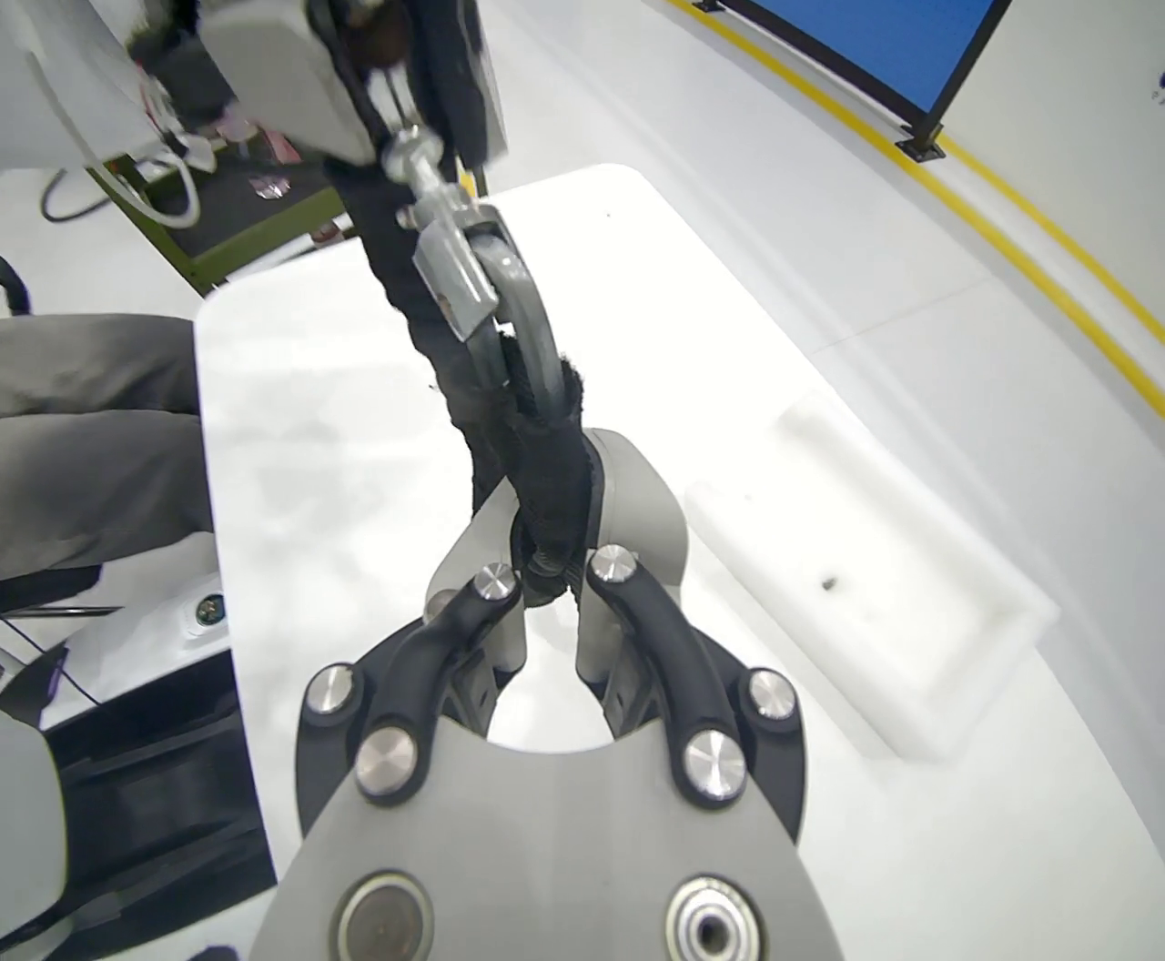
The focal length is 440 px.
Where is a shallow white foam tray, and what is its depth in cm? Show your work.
Location: (916, 619)
Edges: (757, 446), (992, 697)
Size in pixels = sqrt((992 - 757)^2 + (697 - 446)^2) = 344 px
Actual size: about 25.2 cm
Depth = focal length * actual size / size in pixels = 440 * 25.2 / 344 = 32.2 cm
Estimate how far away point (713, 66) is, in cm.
192.9
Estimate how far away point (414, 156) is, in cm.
7.7
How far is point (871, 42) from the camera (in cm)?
160.6
